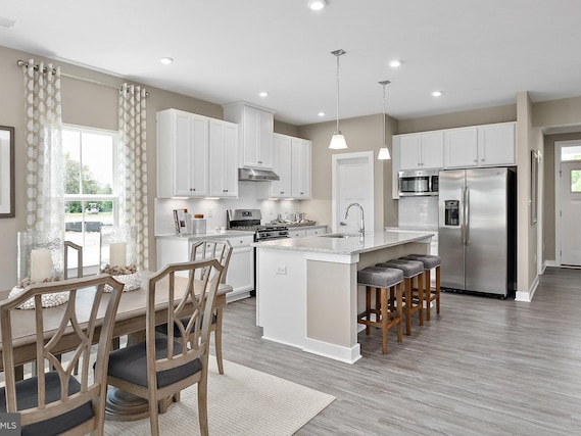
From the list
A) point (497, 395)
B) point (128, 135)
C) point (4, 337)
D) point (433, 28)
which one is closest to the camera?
point (4, 337)

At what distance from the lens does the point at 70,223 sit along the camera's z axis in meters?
4.16

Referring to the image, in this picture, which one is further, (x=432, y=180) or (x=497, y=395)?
(x=432, y=180)

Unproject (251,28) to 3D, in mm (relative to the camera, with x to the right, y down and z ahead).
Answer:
(-326, -1585, 3352)

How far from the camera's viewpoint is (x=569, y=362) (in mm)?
3310

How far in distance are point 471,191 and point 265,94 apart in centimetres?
315

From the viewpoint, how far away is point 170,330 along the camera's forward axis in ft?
6.25

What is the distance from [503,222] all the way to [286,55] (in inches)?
145

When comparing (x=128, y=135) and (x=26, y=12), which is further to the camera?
(x=128, y=135)

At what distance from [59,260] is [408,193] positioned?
558 centimetres

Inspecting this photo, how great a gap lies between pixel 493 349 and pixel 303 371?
1743 mm

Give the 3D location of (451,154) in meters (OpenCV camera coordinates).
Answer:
(2.49, -0.98, 6.31)

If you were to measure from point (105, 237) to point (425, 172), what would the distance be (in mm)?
5368

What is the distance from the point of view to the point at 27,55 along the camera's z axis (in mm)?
3733

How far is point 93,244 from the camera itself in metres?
4.33

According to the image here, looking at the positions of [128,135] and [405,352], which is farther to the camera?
[128,135]

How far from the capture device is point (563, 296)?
567 centimetres

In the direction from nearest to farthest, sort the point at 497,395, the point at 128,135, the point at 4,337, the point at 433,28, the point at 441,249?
1. the point at 4,337
2. the point at 497,395
3. the point at 433,28
4. the point at 128,135
5. the point at 441,249

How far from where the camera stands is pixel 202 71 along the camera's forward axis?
4430 millimetres

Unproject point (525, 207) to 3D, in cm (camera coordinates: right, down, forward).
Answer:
(314, -14, 551)

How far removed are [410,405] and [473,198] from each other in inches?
153

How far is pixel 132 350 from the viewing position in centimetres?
215

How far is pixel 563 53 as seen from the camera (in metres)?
4.04
